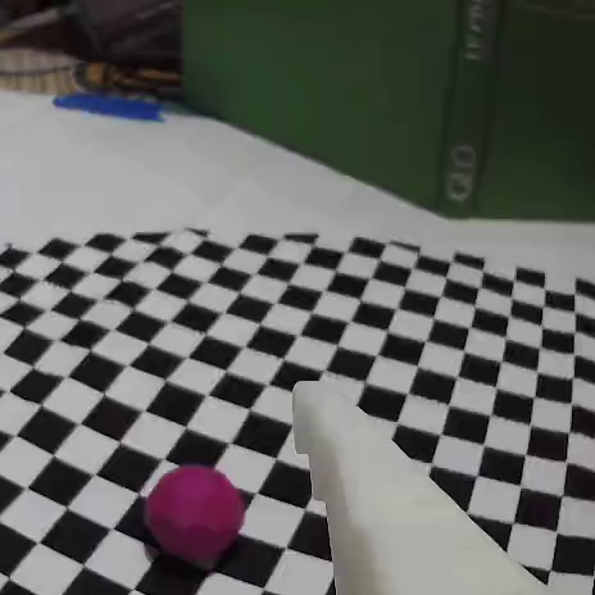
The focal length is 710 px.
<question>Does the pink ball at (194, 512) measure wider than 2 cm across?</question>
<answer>Yep.</answer>
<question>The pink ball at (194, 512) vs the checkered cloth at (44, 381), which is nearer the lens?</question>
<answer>The pink ball.</answer>
